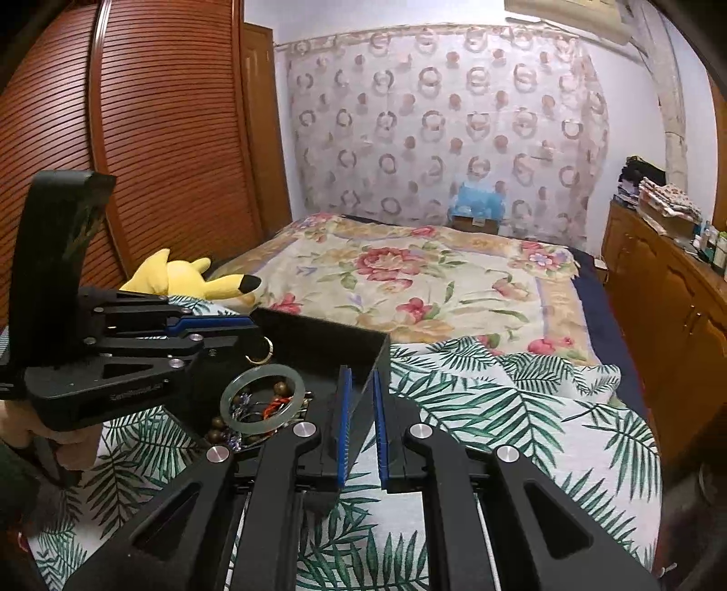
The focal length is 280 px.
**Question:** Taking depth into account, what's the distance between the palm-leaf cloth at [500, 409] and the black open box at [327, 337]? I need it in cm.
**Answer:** 15.3 cm

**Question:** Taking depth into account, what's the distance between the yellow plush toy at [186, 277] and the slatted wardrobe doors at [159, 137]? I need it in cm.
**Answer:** 59.6 cm

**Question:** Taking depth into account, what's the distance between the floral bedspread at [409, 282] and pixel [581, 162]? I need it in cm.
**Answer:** 153.4 cm

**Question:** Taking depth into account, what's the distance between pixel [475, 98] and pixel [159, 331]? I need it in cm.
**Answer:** 198.9 cm

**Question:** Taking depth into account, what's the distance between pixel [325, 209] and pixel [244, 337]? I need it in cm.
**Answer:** 221.8 cm

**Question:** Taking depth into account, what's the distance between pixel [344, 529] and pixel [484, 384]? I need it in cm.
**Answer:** 16.0 cm

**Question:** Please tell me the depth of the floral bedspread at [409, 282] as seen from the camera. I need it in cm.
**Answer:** 91.9 cm

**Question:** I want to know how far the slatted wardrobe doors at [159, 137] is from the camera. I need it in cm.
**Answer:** 67.0 cm

